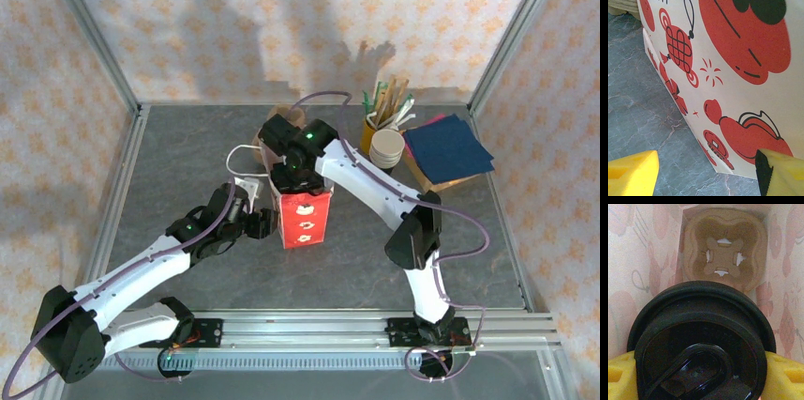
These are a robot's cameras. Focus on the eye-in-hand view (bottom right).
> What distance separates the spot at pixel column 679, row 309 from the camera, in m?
0.078
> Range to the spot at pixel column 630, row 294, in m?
0.100
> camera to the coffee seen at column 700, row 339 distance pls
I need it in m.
0.079
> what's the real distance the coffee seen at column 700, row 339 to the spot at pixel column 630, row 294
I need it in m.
0.054
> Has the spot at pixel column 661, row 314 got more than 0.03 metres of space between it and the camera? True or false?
True.
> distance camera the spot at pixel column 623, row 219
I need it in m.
0.083
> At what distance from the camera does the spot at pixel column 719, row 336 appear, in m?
0.078
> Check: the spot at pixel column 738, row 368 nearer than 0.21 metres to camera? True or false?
True.
